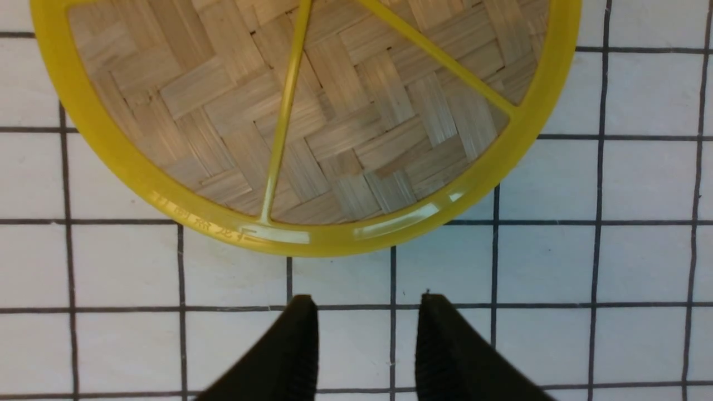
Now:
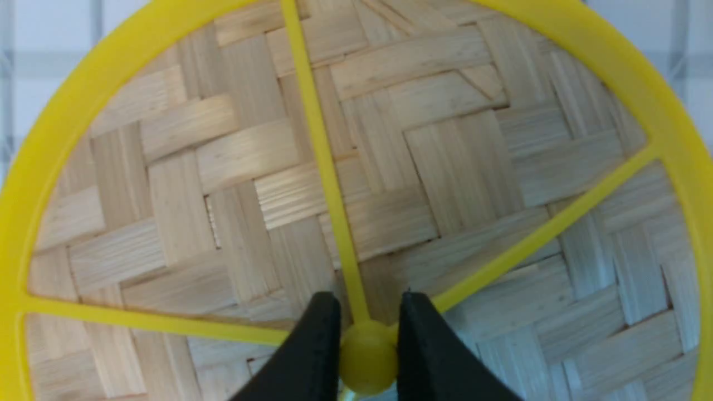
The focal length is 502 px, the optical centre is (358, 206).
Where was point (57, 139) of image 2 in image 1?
out of view
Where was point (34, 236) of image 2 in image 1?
out of view
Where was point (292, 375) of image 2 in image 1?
on the gripper
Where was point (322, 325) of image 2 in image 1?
on the gripper
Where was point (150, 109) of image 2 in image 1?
out of view
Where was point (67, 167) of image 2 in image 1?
out of view
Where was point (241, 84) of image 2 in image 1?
out of view
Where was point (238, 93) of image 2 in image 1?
out of view
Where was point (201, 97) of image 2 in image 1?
out of view
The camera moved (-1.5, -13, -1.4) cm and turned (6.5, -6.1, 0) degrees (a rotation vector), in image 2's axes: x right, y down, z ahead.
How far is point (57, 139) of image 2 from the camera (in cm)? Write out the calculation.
Match in image 1: out of view, so can't triangulate
Depth by eye ≈ 14.0 cm
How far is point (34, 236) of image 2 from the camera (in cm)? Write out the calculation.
Match in image 1: out of view, so can't triangulate
Depth by eye ≈ 13.9 cm
